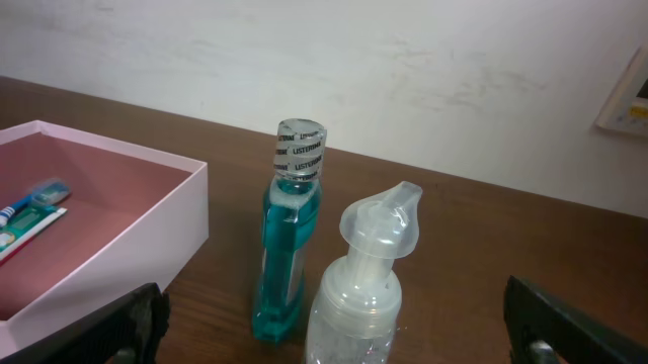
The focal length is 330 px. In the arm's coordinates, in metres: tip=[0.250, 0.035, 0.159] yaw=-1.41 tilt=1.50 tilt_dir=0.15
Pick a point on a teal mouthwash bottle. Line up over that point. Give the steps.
Teal mouthwash bottle: at (294, 193)
Where the gripper would land: below the picture
Gap right in the picture ≈ -0.013 m
Gap up in the picture ≈ 0.114 m
Picture right, in the arm's axes = (cos(yaw), sin(yaw)) = (cos(-1.41), sin(-1.41)) = (0.160, -0.987)
Picture up, in the arm's axes = (-sin(yaw), cos(yaw)) = (0.987, 0.160)
Move = gap right * picture right + gap up * picture up = -0.013 * (0.160, -0.987) + 0.114 * (0.987, 0.160) = (0.110, 0.031) m
New position = tip + move = (0.250, 0.035) + (0.110, 0.031) = (0.360, 0.066) m
Length of the move = sqrt(0.110^2 + 0.031^2) = 0.114 m
Lined up already (within 0.02 m)? 0.114 >= 0.02, so no
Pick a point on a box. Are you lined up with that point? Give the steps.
Box: at (119, 244)
Where the gripper would land: below the picture
Gap right in the picture ≈ -0.121 m
Gap up in the picture ≈ 0.100 m
Picture right, in the arm's axes = (cos(yaw), sin(yaw)) = (cos(-1.41), sin(-1.41)) = (0.160, -0.987)
Picture up, in the arm's axes = (-sin(yaw), cos(yaw)) = (0.987, 0.160)
Move = gap right * picture right + gap up * picture up = -0.121 * (0.160, -0.987) + 0.100 * (0.987, 0.160) = (0.079, 0.135) m
New position = tip + move = (0.250, 0.035) + (0.079, 0.135) = (0.329, 0.170) m
Length of the move = sqrt(0.079^2 + 0.135^2) = 0.156 m
Lined up (within 0.02 m)? 0.156 >= 0.02, so no
